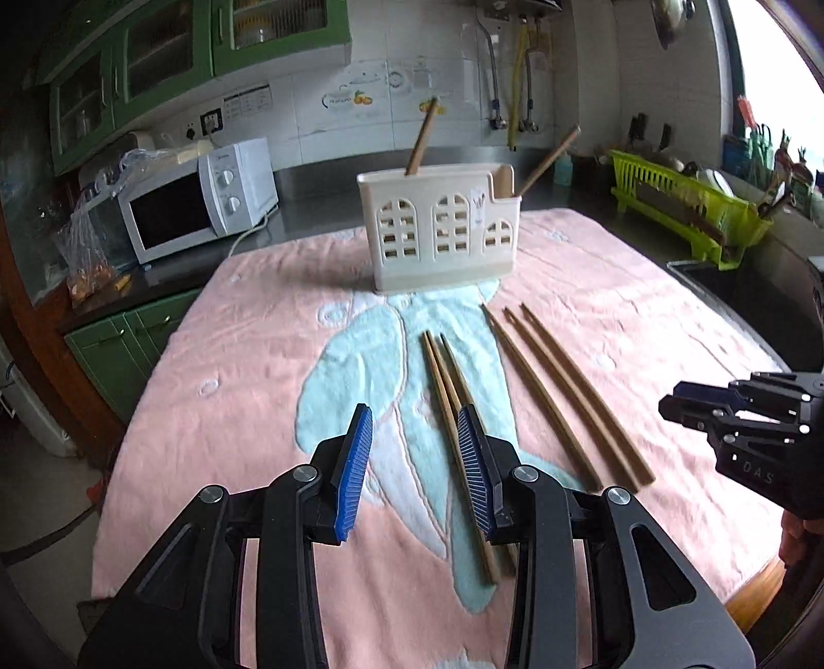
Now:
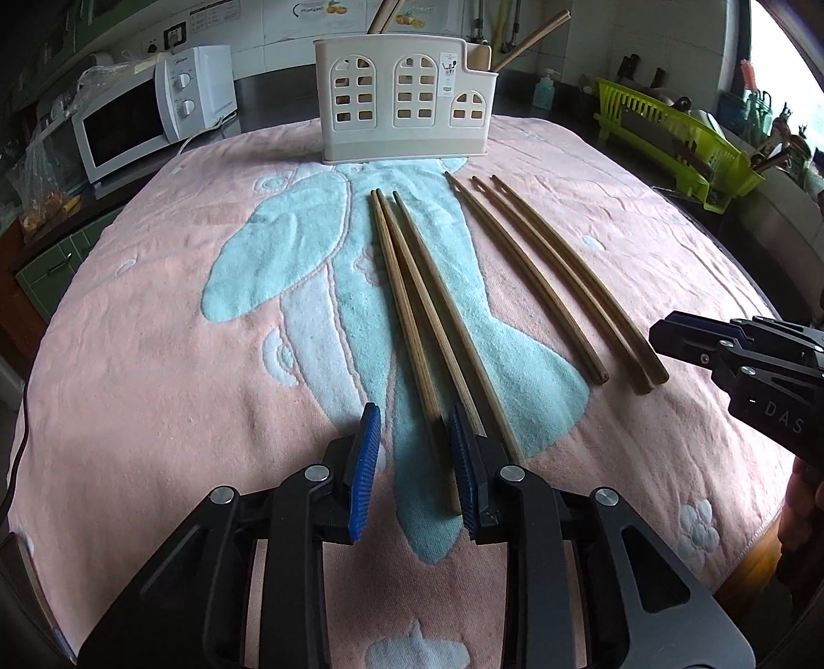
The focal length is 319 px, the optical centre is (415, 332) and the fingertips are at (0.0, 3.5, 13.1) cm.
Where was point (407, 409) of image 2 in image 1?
[460, 520]
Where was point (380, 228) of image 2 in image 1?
[433, 372]
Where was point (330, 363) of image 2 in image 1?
[406, 489]
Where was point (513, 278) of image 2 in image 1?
[536, 412]
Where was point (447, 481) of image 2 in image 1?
[488, 564]
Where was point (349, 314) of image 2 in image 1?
[416, 452]
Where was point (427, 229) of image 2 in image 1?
[470, 372]
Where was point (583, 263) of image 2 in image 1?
[593, 390]
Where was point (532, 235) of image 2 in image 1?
[552, 367]
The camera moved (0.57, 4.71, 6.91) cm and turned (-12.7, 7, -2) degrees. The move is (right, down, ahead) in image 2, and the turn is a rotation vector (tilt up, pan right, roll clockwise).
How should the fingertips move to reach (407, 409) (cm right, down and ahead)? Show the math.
Match in image 1: (460, 520)
Lens distortion: too large to triangulate
Depth by eye ~ 13.4 cm
Right of the camera = (x - centre x) * depth / focal length = (407 - 415) * 13.4 / 319 = -0.3 cm
Down from the camera = (y - centre y) * depth / focal length = (409 - 332) * 13.4 / 319 = 3.2 cm
From the fingertips = (right, down, depth) - fingertips = (-0.3, 3.2, 13.4) - (0.0, 3.5, 13.1) = (-0.3, -0.3, 0.3) cm
Is that point where the fingertips would close? yes
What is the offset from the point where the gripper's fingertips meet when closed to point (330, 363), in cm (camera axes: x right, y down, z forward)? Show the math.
Match in image 1: (406, 489)
Lens distortion: too large to triangulate
Depth by eye ~ 14.7 cm
Right of the camera = (x - centre x) * depth / focal length = (330 - 415) * 14.7 / 319 = -3.9 cm
Down from the camera = (y - centre y) * depth / focal length = (363 - 332) * 14.7 / 319 = 1.4 cm
From the fingertips = (right, down, depth) - fingertips = (-3.9, 1.4, 14.7) - (0.0, 3.5, 13.1) = (-3.9, -2.1, 1.6) cm
Is that point where the fingertips would close? no
